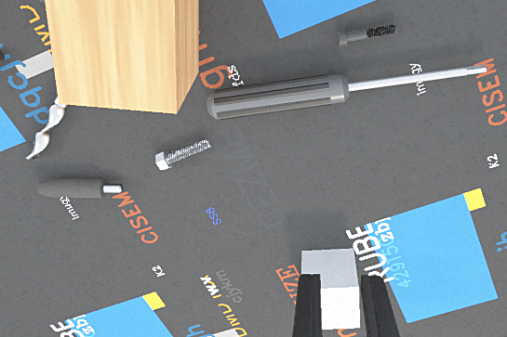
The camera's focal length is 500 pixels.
The approach-axis offset between the TCP and the screwdriver seen at (308, 92) is 13.9 cm.
The approach-axis offset between the TCP and the spot at (84, 183) is 14.6 cm.
The approach-axis offset between the TCP and the bolt seen at (364, 33) is 14.8 cm.
